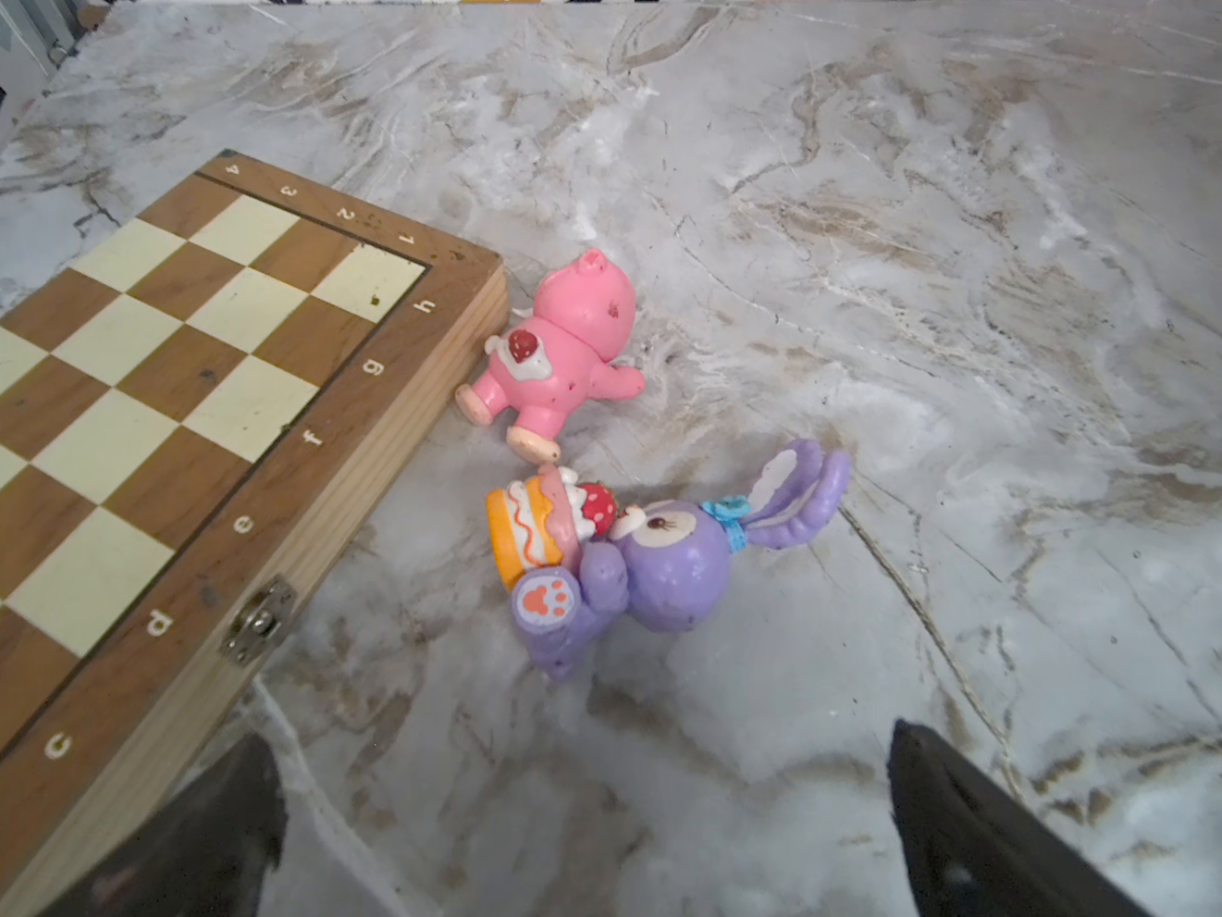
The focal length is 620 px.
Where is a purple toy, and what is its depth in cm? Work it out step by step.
Pixel: (658, 576)
Opposite edges: (516, 626), (842, 494)
Size in pixels = sqrt((842 - 516)^2 + (626 - 494)^2) = 352 px
Physical size: about 8.1 cm
Distance = focal length * physical size / size in pixels = 620 * 8.1 / 352 = 14.3 cm
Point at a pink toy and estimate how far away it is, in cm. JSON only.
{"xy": [553, 367], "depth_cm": 18.4}
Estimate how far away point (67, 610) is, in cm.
13.7
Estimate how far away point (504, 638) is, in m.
0.17
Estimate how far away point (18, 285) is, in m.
0.23
